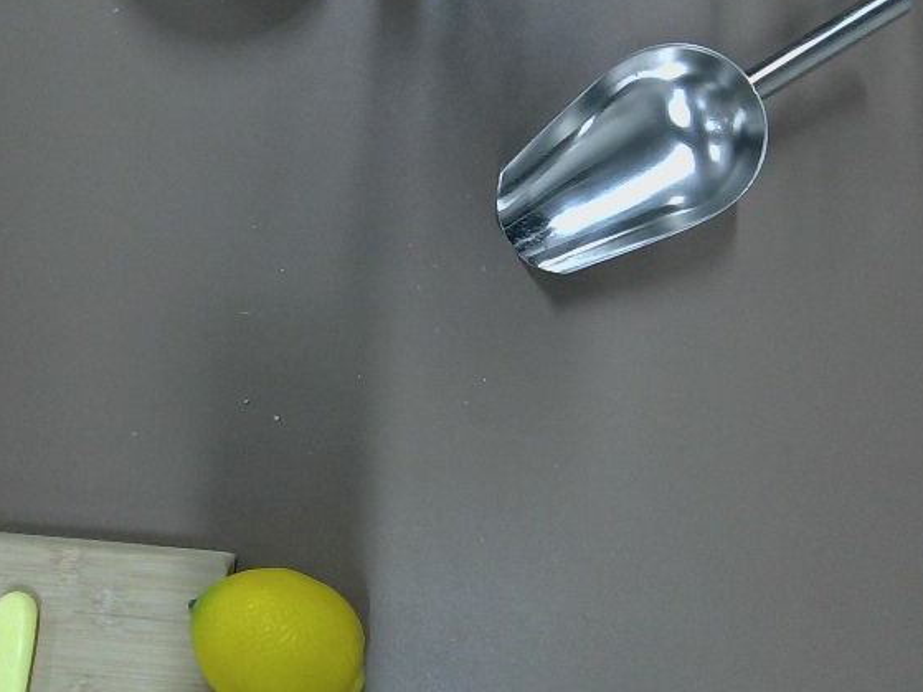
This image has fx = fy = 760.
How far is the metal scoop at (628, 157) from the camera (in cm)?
40.2
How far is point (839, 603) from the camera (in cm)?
40.9
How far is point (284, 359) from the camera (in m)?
0.428
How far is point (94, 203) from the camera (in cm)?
43.9
